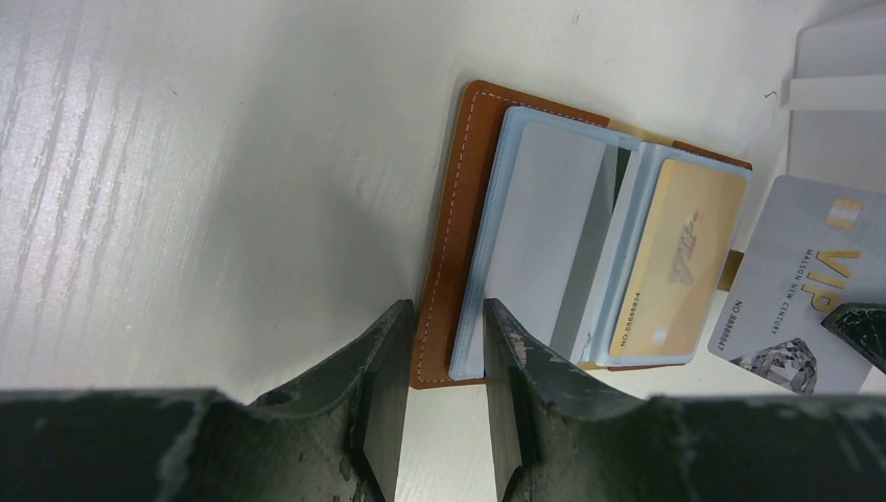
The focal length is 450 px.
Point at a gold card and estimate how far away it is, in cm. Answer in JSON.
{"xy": [699, 192], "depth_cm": 17.9}
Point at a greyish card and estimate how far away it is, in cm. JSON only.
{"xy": [813, 266], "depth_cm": 17.4}
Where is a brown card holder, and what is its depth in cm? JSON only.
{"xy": [487, 98], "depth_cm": 13.3}
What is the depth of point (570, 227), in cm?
15.6
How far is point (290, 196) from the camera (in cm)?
11.9
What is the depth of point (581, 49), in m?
0.147
